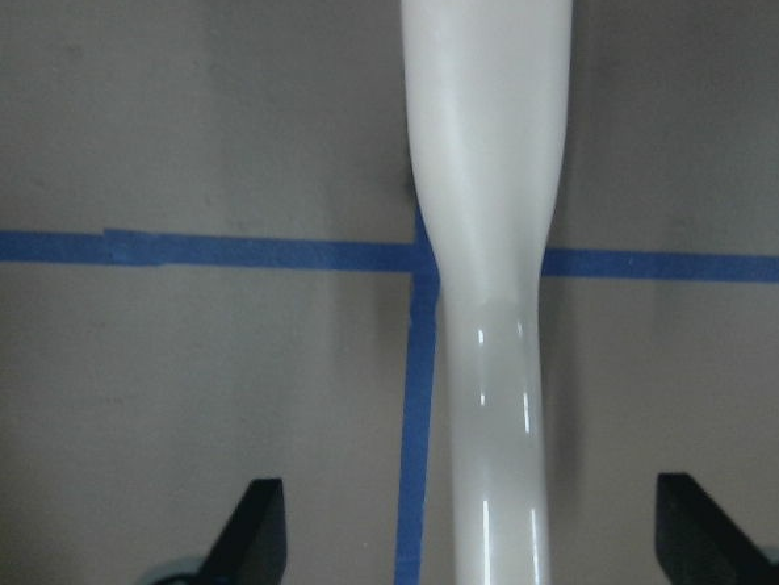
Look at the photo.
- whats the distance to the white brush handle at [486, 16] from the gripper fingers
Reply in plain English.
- Right now, the white brush handle at [486, 16] is 11.7 centimeters from the gripper tips.
